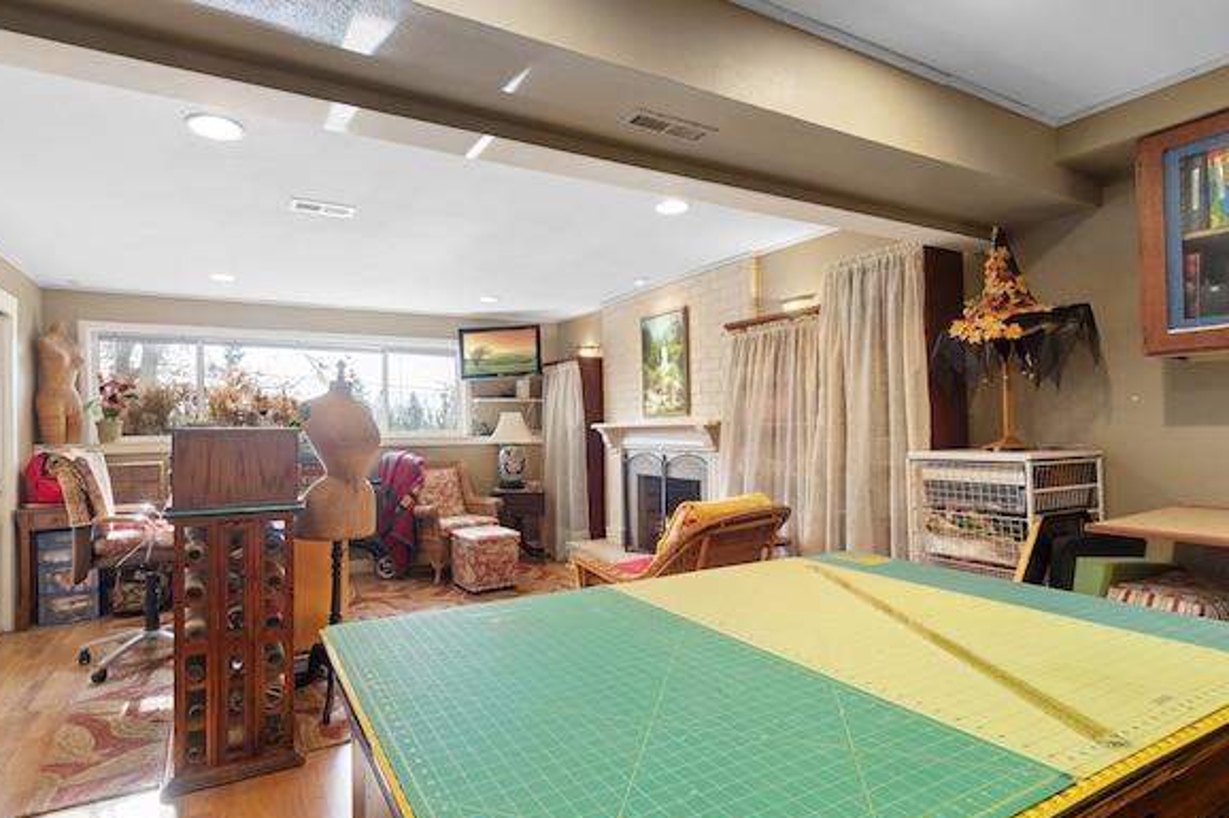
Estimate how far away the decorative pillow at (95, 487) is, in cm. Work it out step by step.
Edge pixels: (83, 451), (106, 517)
True size ≈ 34.7 cm
Apparent size = sqrt((106 - 83)^2 + (517 - 451)^2) = 70 px
Focal length ≈ 620 px
Distance = focal length * true size / apparent size = 620 * 34.7 / 70 = 307.3 cm
